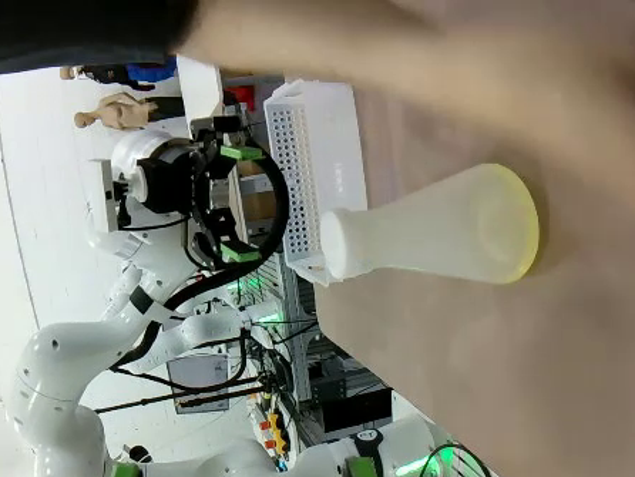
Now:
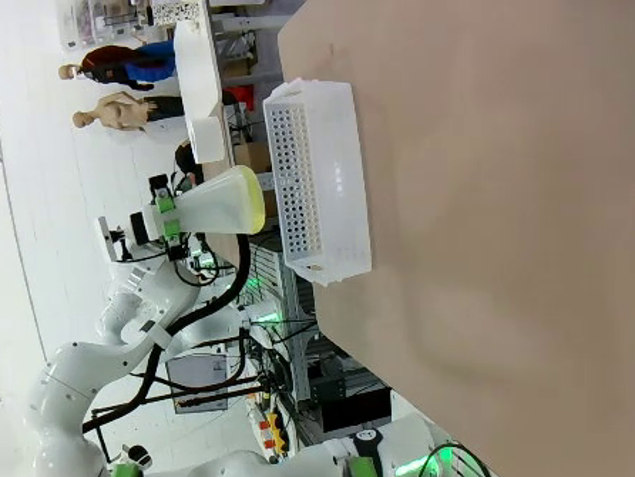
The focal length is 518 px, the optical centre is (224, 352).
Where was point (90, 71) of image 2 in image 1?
[91, 72]
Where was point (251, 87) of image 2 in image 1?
[252, 88]
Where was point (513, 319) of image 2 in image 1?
[513, 320]
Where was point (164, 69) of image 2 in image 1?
[165, 69]
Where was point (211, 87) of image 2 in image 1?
[212, 87]
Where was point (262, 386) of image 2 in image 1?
[263, 386]
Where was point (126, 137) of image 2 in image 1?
[126, 137]
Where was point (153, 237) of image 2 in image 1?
moved
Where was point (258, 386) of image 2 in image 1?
[259, 386]
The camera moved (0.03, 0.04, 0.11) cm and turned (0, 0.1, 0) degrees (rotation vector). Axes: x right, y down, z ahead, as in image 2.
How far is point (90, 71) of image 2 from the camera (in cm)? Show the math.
Match in image 1: (91, 72)
Lens distortion: too large to triangulate
Estimated depth ≈ 315.7 cm
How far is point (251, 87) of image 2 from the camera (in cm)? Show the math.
Match in image 1: (252, 88)
Lens distortion: too large to triangulate
Estimated depth ≈ 351.4 cm
